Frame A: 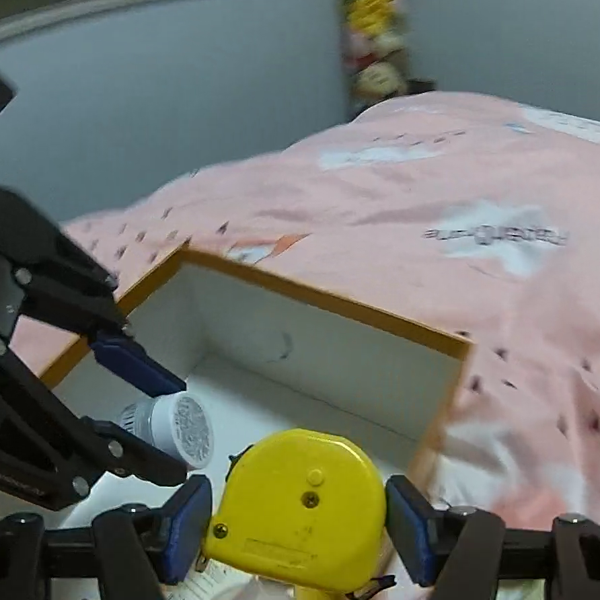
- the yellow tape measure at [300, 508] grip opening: 4.5 centimeters.
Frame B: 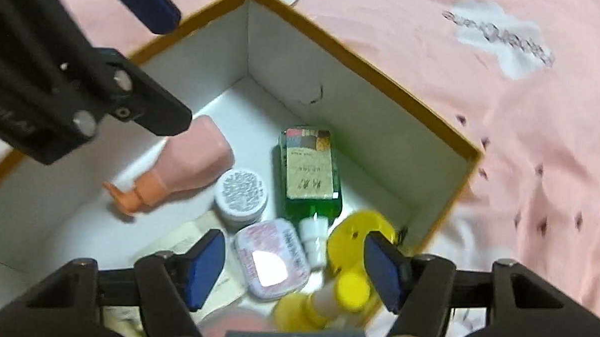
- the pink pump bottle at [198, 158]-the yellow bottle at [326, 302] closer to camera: The yellow bottle.
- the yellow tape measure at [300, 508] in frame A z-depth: 13.4 centimeters.
